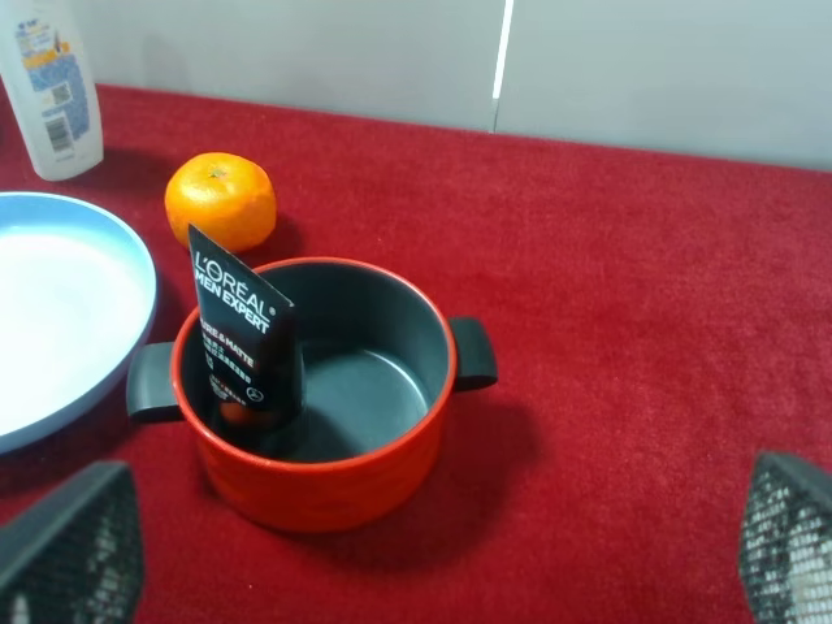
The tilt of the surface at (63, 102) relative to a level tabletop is 90°.
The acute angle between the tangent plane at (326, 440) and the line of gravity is 88°.
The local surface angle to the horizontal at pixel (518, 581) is 0°.
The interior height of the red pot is 0.067 metres.
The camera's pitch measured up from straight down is 44°.
